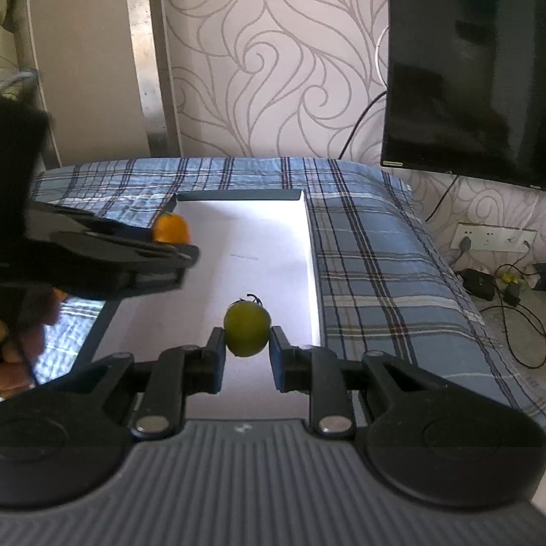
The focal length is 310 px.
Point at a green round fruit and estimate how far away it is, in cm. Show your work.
Location: (247, 330)
Opposite edges: (233, 303), (260, 352)
Size in the image = √((260 − 233)² + (352 − 303)²) = 56 px
True size ≈ 2.7 cm
Distance from the camera = focal length × true size / size in the image = 310 × 2.7 / 56 = 14.9 cm
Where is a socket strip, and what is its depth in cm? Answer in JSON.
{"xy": [492, 237], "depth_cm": 70.6}
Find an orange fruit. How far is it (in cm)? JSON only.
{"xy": [172, 229], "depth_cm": 23.4}
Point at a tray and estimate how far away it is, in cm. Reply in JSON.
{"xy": [240, 195], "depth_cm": 39.6}
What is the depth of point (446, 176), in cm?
63.7
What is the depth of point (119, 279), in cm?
13.4
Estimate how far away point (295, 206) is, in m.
0.388
